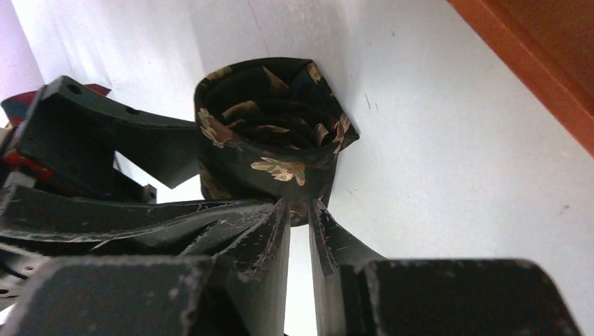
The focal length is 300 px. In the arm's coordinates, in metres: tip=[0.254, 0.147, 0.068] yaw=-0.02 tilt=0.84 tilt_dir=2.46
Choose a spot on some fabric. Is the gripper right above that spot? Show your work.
Fabric: at (277, 131)
Going straight down, the gripper lands at: (362, 166)
Gap right in the picture ≈ -0.050 m
Gap up in the picture ≈ 0.020 m
Picture right, in the arm's axes = (cos(yaw), sin(yaw)) = (cos(-0.02), sin(-0.02)) = (1.000, -0.020)
Picture up, in the arm's axes = (-sin(yaw), cos(yaw)) = (0.020, 1.000)
Move = gap right * picture right + gap up * picture up = -0.050 * (1.000, -0.020) + 0.020 * (0.020, 1.000) = (-0.050, 0.021) m
New position = tip + move = (0.254, 0.147) + (-0.050, 0.021) = (0.204, 0.168) m
Length of the move = sqrt((-0.050)^2 + 0.021^2) = 0.054 m
Lined up (within 0.02 m)? 0.054 >= 0.02, so no
